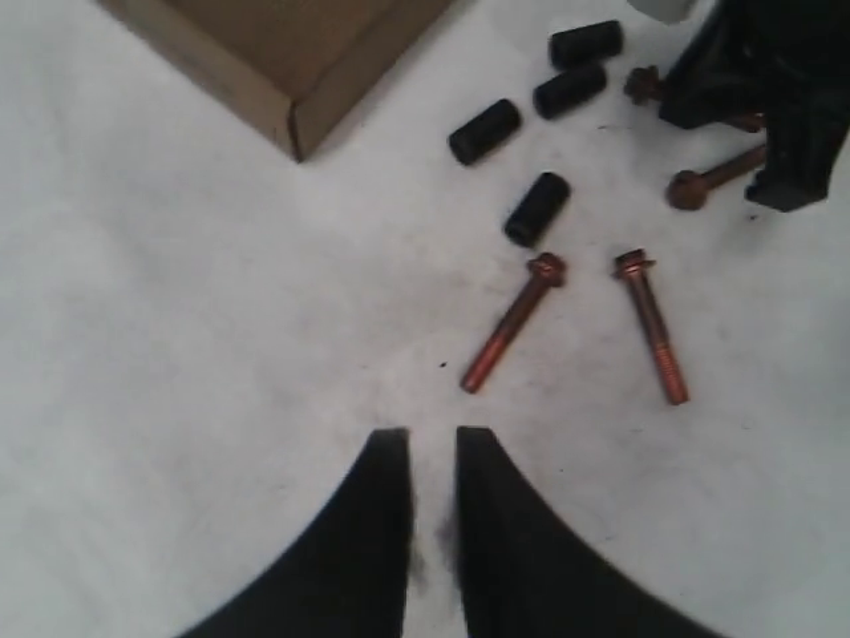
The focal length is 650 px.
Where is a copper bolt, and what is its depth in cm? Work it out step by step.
Location: (547, 269)
Edge pixels: (479, 391), (556, 256)
Span in pixels = √((556 - 479)² + (391 - 256)²) = 155 px
True span ≈ 7.0 cm
Depth = focal length × true span / span in pixels = 650 × 7.0 / 155 = 29.4 cm
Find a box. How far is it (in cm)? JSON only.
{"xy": [290, 63], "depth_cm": 31.6}
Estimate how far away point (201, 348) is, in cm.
29.1
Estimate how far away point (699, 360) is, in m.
0.304
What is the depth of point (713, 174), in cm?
31.2
